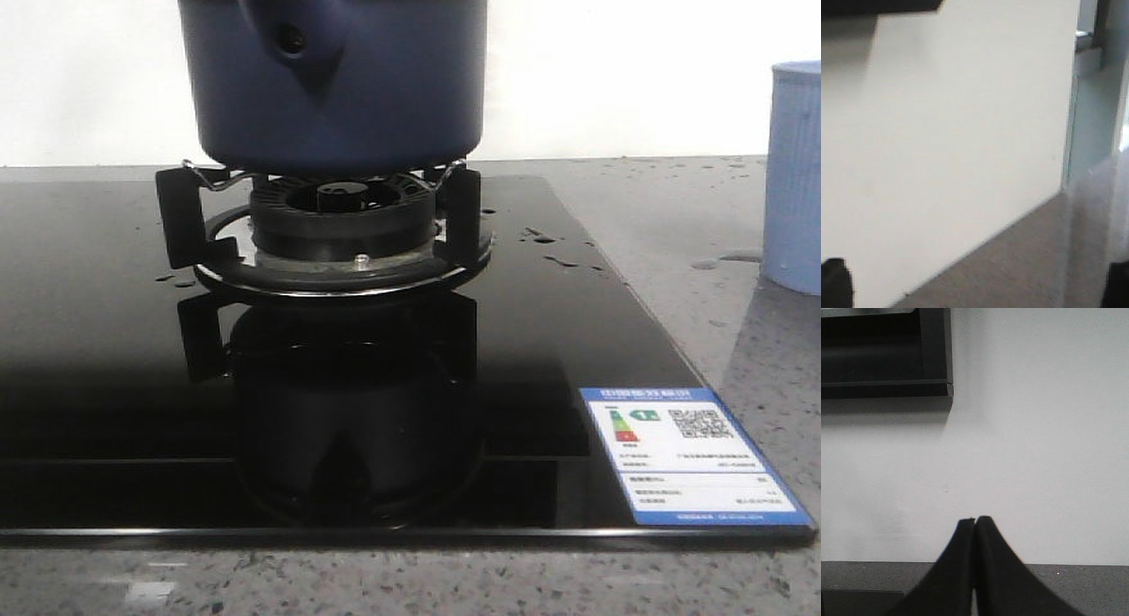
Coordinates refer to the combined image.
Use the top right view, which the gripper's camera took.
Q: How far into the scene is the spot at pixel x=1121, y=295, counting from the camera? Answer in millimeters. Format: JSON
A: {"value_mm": 99}
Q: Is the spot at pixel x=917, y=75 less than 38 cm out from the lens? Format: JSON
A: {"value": false}
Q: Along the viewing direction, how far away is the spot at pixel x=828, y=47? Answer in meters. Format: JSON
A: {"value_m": 0.42}
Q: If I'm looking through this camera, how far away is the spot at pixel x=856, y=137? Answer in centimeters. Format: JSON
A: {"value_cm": 47}
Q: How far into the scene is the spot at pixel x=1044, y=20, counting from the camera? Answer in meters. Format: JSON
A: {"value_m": 0.68}
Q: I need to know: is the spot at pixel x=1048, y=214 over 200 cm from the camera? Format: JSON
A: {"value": false}
